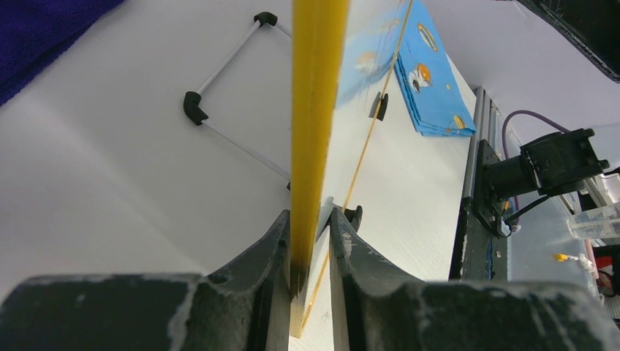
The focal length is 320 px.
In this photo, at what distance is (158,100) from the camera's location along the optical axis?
0.718 feet

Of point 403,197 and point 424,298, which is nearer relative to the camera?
point 424,298

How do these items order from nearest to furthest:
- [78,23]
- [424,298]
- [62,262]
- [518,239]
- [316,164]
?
[424,298] < [316,164] < [62,262] < [78,23] < [518,239]

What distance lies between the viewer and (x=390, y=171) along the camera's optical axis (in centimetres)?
37.6

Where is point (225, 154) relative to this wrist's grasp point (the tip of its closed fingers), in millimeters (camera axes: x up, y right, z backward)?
(35, -66, -91)

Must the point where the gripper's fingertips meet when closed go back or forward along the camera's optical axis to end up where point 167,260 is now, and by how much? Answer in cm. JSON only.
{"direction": "forward", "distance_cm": 4.0}

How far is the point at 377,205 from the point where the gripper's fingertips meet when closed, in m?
0.202

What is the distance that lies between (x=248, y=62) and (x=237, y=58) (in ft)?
0.035

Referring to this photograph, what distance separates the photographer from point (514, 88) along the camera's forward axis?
2.367ft

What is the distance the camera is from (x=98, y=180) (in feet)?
0.591

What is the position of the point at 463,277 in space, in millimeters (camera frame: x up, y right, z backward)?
(-128, 188, -398)

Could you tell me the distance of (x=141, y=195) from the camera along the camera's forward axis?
0.630 feet

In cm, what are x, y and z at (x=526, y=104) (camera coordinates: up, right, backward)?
(16.9, 49.5, -73.4)

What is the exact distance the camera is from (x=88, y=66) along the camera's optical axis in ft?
0.644

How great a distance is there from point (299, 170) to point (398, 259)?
288mm

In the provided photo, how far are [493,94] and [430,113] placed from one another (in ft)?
1.241

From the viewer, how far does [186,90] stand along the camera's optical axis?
0.235m

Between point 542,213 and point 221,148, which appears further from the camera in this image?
point 542,213

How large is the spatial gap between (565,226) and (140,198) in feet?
3.254

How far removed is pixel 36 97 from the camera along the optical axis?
0.174m

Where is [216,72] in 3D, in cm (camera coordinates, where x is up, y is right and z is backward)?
(8.5, -8.1, -25.9)

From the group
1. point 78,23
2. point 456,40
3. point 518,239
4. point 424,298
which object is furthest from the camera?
point 456,40

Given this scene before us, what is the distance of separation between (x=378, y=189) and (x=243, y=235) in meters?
0.174

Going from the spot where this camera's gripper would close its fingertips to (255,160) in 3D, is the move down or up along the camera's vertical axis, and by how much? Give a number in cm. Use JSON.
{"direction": "up", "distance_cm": 3.2}

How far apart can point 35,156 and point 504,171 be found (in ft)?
1.885

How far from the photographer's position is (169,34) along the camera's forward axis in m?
0.242
